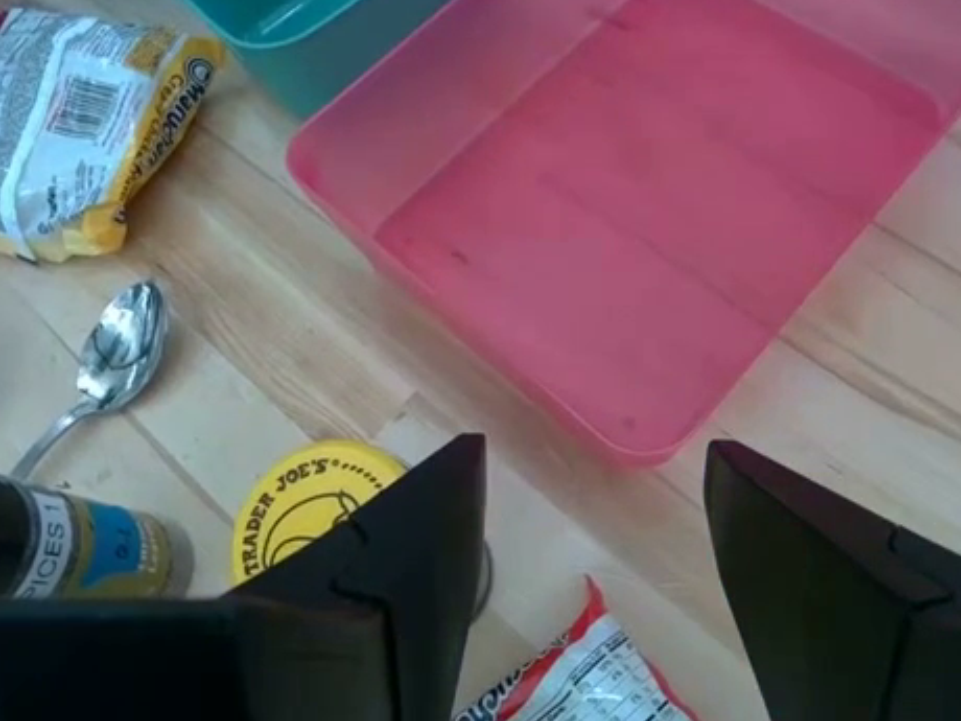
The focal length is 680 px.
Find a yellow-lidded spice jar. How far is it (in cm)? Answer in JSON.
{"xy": [312, 506], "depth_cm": 16.0}
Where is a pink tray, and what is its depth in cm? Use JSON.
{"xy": [702, 201], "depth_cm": 30.9}
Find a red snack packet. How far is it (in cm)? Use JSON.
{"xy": [567, 671], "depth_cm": 21.5}
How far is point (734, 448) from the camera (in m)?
0.102
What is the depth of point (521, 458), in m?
0.271
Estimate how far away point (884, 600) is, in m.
0.061
